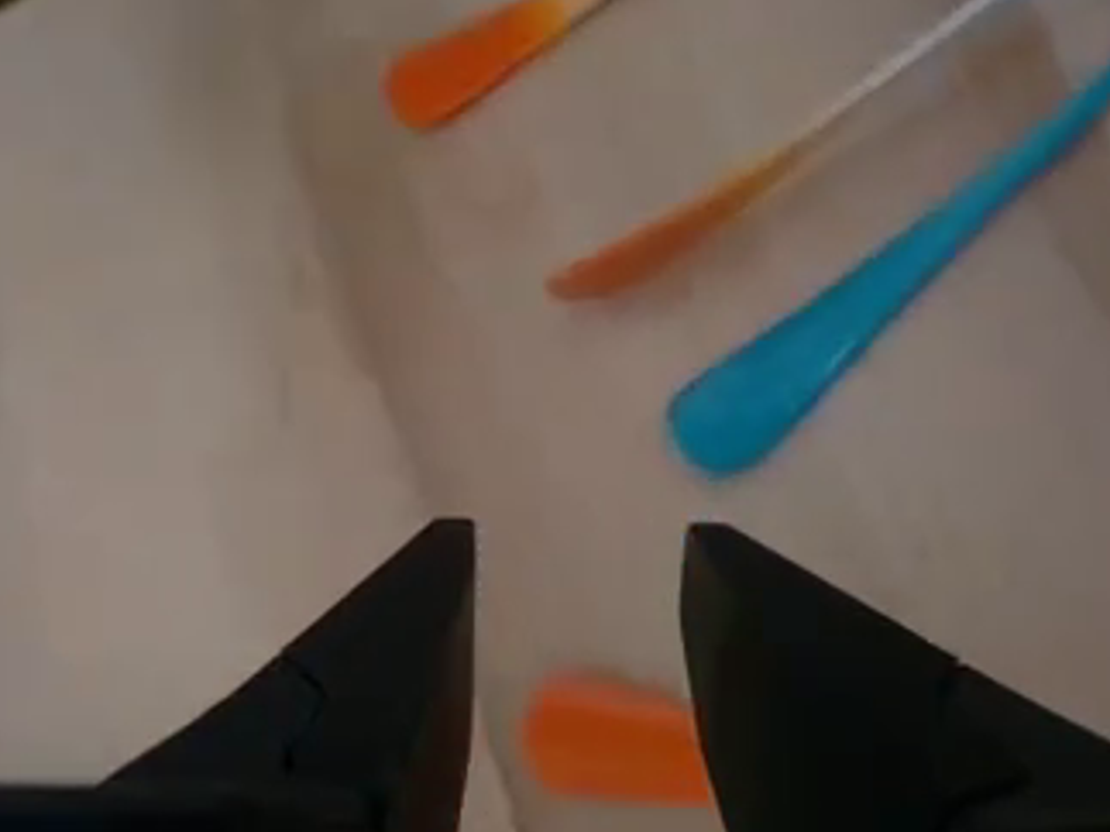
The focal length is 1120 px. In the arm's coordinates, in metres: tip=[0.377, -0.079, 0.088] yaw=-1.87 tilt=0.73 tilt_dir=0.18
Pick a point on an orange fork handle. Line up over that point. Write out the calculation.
Orange fork handle: pixel (609, 744)
Where the gripper would land: (766, 644)
Offset right in the picture: about -0.028 m
Offset up in the picture: about -0.017 m
Picture right, in the arm's axes = (cos(yaw), sin(yaw)) = (cos(-1.87), sin(-1.87)) = (-0.295, -0.956)
Picture up, in the arm's axes = (-sin(yaw), cos(yaw)) = (0.956, -0.295)
Move = offset right * picture right + offset up * picture up = -0.028 * (-0.295, -0.956) + (-0.017) * (0.956, -0.295) = (-0.008, 0.032) m
Goal = tip + move = (0.377, -0.079) + (-0.008, 0.032) = (0.369, -0.047) m
Distance to move = sqrt((-0.008)^2 + 0.032^2) = 0.033 m
Lined up already (within 0.02 m)? 0.033 >= 0.02, so no
